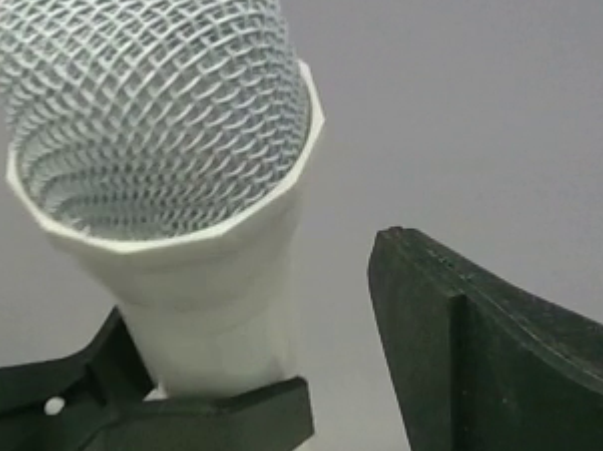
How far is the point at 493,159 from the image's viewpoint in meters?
0.285

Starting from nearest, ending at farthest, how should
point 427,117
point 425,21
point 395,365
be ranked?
point 395,365 < point 425,21 < point 427,117

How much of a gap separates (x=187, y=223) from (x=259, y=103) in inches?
0.78

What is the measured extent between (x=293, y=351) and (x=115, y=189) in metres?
0.071

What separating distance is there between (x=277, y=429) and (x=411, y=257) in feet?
0.194

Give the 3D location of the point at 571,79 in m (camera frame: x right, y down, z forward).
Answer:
(0.083, -0.046, 0.255)

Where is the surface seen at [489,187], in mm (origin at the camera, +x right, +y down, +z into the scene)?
(66, -14, 295)

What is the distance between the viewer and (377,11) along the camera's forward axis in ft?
0.784

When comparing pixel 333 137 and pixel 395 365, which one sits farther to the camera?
pixel 333 137

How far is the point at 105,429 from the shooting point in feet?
0.518

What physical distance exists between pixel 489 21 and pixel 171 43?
0.549 ft

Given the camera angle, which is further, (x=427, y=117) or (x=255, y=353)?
(x=427, y=117)

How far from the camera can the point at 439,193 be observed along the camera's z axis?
300mm

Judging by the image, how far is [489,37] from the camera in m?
0.244

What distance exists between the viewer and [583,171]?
11.27 inches

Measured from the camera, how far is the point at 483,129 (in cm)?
27.4

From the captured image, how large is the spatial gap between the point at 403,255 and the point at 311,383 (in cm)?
28.8

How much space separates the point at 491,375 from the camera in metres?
0.100

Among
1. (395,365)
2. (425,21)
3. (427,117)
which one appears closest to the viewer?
(395,365)

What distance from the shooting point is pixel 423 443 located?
0.417 ft

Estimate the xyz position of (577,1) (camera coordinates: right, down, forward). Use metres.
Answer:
(0.078, -0.065, 0.233)

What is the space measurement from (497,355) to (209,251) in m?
0.040

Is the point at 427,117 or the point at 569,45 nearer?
the point at 569,45
